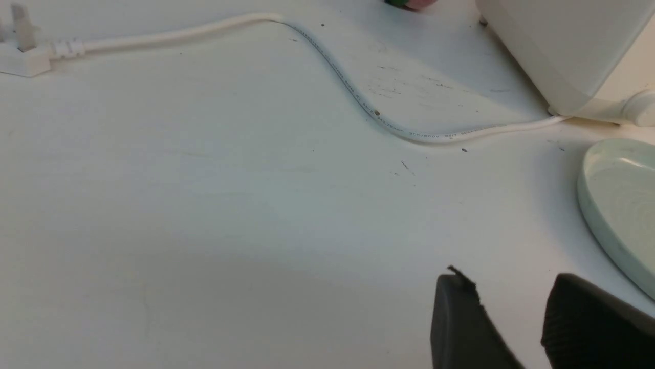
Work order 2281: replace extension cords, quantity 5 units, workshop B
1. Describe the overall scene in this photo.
A pale, scuffed surface fills most of the view, with a cord running across its far side to a bulky, light-colored object. A round, pale dish is partly visible at the right edge. Two dark gripper fingers reach in from the bottom.
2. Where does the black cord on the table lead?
The cord is actually white, and it runs from the plug to the white object at the upper right.
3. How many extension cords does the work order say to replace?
5 units
4. How far off is the plug at <20, 56> from whoever took this picture in metres?
0.256 meters.
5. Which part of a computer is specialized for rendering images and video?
The graphics processing unit (GPU)
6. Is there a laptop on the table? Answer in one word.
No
